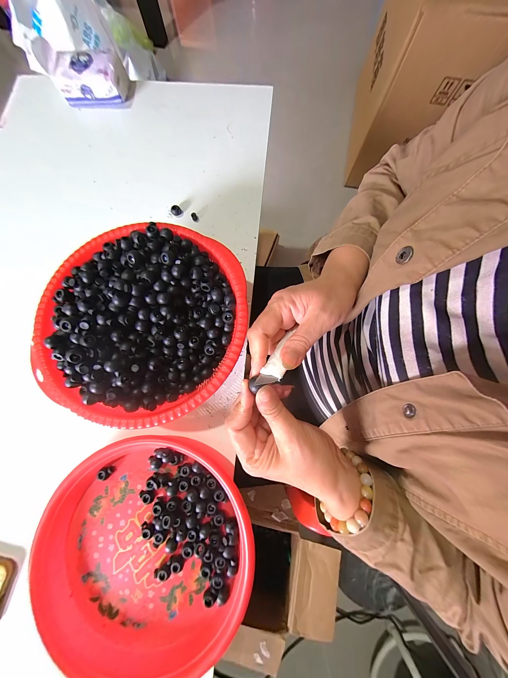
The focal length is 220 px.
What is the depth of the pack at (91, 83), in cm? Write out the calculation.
Opposite edges: (50, 78), (129, 78)
True size ≈ 14.5 cm
Size in the image = 129 − 50 = 79 px
Distance from the camera = focal length × true size / size in the image = 220 × 14.5 / 79 = 40.4 cm
